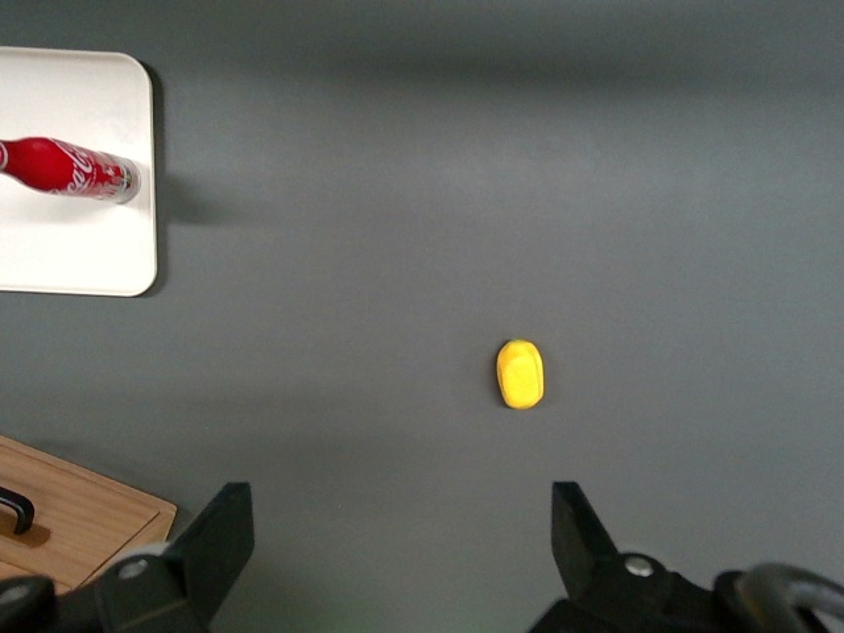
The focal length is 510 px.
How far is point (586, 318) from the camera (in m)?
0.59
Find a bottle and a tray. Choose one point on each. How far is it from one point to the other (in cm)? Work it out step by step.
Bottle: at (50, 165), depth ≈ 44.9 cm
Tray: at (89, 99), depth ≈ 55.9 cm
Difference in the image plane ≈ 11.3 cm
Depth difference = 55.9 - 44.9 = 11.0 cm
Straight-line distance = sqrt(difference in the image plane^2 + depth difference^2) = sqrt(11.3^2 + 11.0^2) = 15.8 cm
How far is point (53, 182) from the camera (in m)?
0.46
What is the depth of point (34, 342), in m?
0.60
